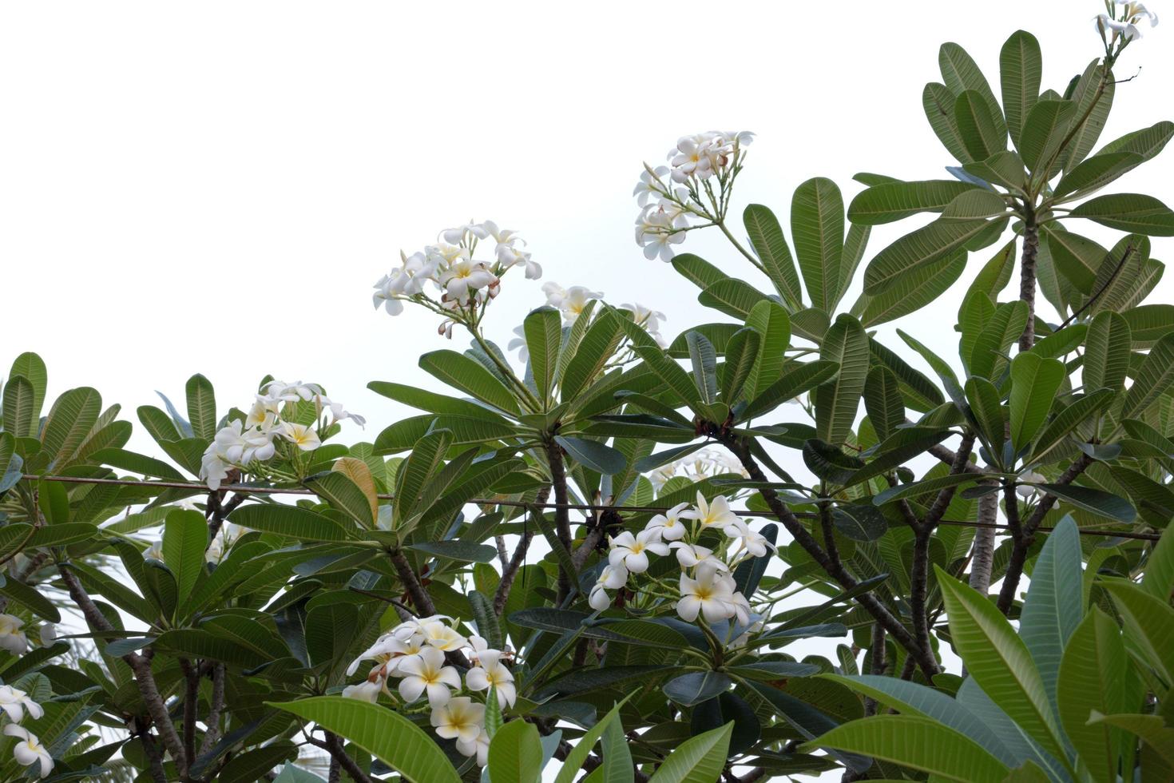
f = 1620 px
Q: What is the length of the light green leaf located at (819, 238) at its widest or tallest, whichever is longer? Report lengths in meters. A rough figure will do. Leave out the unit.
A: 0.2
Q: What is the length of the white flower cluster located at (692, 558) at its widest or tallest, whichever is longer? Report lengths in meters. A rough figure will do. Leave out the unit.
A: 0.2
Q: Please tell me whether the thick branch located at (823, 555) or the green leaf located at (1052, 602) is farther from the camera.
A: thick branch
